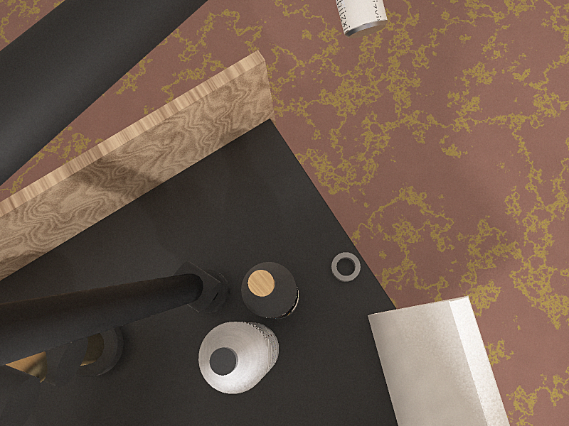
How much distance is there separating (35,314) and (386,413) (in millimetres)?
642

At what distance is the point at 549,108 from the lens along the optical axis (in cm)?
162.6

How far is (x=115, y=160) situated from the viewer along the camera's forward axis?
2.575 feet

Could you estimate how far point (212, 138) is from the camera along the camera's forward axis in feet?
2.985

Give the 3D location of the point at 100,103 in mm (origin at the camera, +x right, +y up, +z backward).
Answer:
(-598, 358, -1705)

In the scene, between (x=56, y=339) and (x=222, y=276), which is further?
(x=222, y=276)

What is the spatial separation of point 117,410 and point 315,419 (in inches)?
13.06

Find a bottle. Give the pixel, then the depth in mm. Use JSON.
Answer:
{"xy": [237, 356], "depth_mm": 600}

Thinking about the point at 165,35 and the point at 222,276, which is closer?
the point at 165,35

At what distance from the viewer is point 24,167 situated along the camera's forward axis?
167.2 cm

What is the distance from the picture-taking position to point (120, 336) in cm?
88.8

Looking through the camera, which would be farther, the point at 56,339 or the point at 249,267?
the point at 249,267

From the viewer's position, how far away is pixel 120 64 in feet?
0.821

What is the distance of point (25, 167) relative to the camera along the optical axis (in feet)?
5.482

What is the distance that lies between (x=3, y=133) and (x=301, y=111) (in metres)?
1.484

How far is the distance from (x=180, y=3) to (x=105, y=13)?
0.130 feet

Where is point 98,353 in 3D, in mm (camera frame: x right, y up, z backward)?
(-301, -229, -849)

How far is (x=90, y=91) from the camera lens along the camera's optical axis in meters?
0.244
